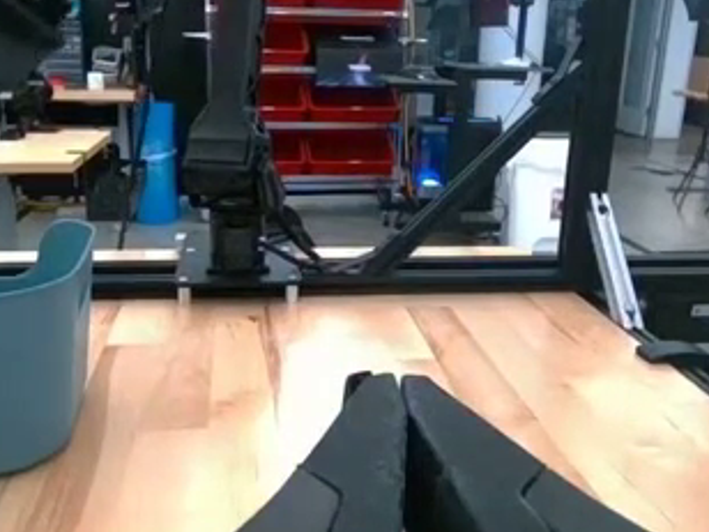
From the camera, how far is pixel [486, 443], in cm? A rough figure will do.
I'd estimate 8 centimetres.
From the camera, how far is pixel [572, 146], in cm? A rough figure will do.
I'd estimate 78 centimetres.
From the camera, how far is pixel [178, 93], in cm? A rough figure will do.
I'd estimate 438 centimetres.
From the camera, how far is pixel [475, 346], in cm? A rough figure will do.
I'd estimate 65 centimetres.
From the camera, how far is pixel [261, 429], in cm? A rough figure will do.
I'd estimate 50 centimetres.
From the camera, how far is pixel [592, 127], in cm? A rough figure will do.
I'd estimate 77 centimetres.
